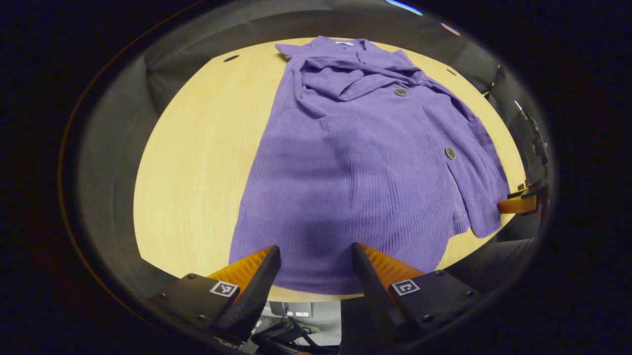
<question>I'd like the distance from the camera to the purple ribbed cardigan located at [365, 168]. Measure in metres.</question>
<answer>The camera is 0.163 meters from the purple ribbed cardigan located at [365, 168].</answer>
<question>nearer the camera? the pale wooden table located at [198, 162] or pixel [285, 260]</question>
<answer>The nearer one is pixel [285, 260].</answer>
<question>what's the real distance pixel [240, 143] to the purple ribbed cardigan located at [365, 168]
Measure in metres.</question>
<answer>The distance is about 0.156 meters.</answer>
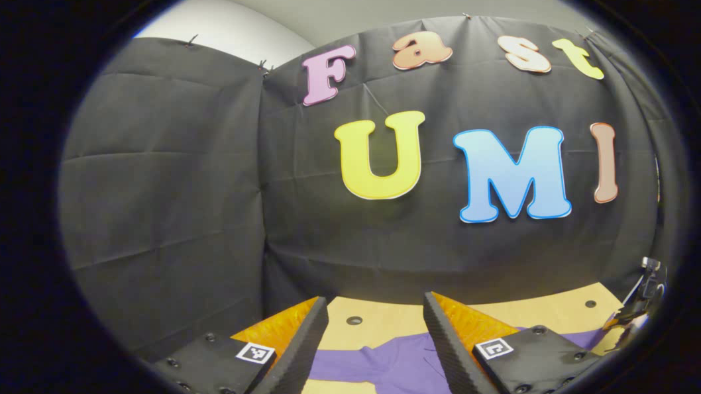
<question>I'd like the distance from the camera to the black cloth wall located at [213, 191]. Measure in metres.</question>
<answer>The camera is 0.904 meters from the black cloth wall located at [213, 191].</answer>
<question>nearer the camera? pixel [213, 188] or pixel [472, 169]</question>
<answer>The nearer one is pixel [472, 169].</answer>
<question>what's the real distance the black cloth wall located at [213, 191] to pixel [372, 154]
Measure in metres.</question>
<answer>The distance is about 0.793 meters.</answer>
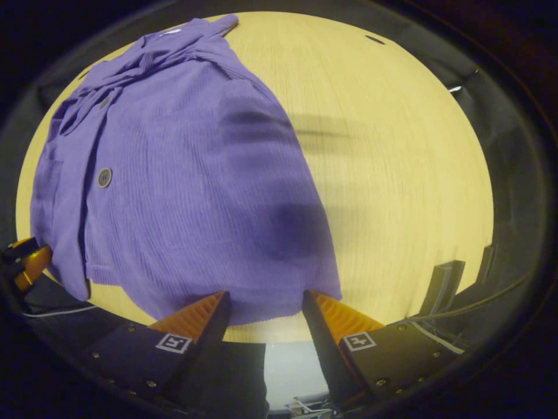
<question>I'd like the distance from the camera to pixel [269, 81]. Measure in metres.</question>
<answer>The camera is 0.151 meters from pixel [269, 81].</answer>
<question>nearer the camera? the table located at [392, 163] or pixel [185, 200]</question>
<answer>The nearer one is pixel [185, 200].</answer>
<question>what's the real distance pixel [119, 217] to the table located at [392, 163]
Measure in metres.</question>
<answer>The distance is about 0.253 meters.</answer>
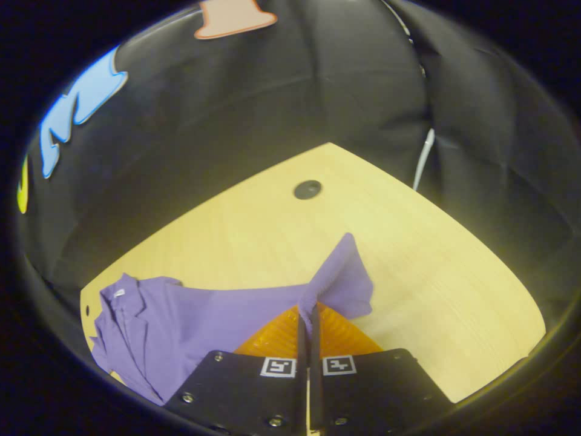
<question>I'd like the distance from the camera to the purple garment located at [191, 321]. Measure in metres.</question>
<answer>The camera is 0.210 meters from the purple garment located at [191, 321].</answer>
<question>nearer the camera? pixel [233, 358] or the wooden table located at [433, 254]</question>
<answer>The nearer one is pixel [233, 358].</answer>
<question>what's the real distance pixel [381, 110] to the wooden table located at [433, 254]
Measure in metres.</question>
<answer>The distance is about 0.399 meters.</answer>
